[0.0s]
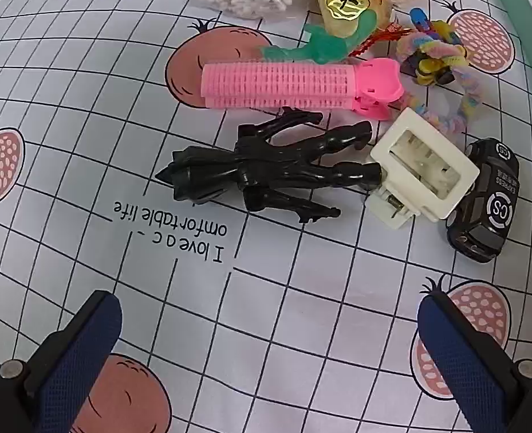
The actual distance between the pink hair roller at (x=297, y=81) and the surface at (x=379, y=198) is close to 7.9 centimeters.
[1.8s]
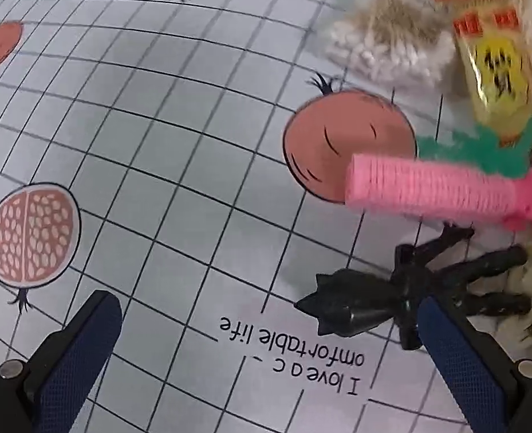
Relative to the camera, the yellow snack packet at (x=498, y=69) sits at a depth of 15.1 centimeters.
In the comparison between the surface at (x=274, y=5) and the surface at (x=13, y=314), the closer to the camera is the surface at (x=13, y=314).
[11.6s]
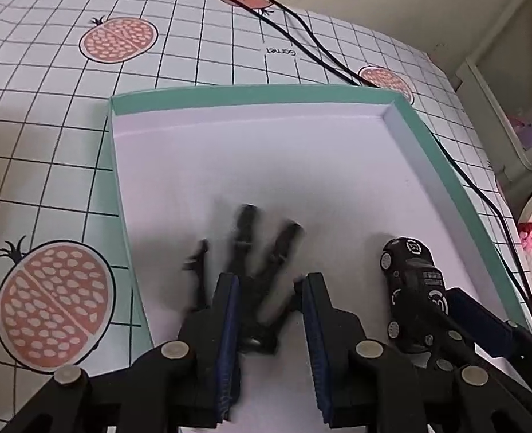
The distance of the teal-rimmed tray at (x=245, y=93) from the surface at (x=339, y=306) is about 14.4 centimeters.
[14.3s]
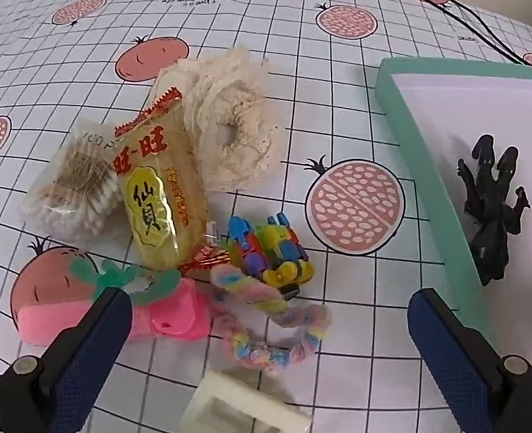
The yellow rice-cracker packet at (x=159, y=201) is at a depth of 16.7 centimeters.
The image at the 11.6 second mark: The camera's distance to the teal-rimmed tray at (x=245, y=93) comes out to 21.8 centimeters.
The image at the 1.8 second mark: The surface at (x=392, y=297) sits 13.9 centimeters from the camera.
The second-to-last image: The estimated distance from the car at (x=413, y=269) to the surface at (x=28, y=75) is 29.2 centimeters.
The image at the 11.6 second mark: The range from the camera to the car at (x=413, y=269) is 18.8 centimeters.
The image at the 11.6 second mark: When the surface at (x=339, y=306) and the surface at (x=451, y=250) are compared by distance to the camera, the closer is the surface at (x=339, y=306).
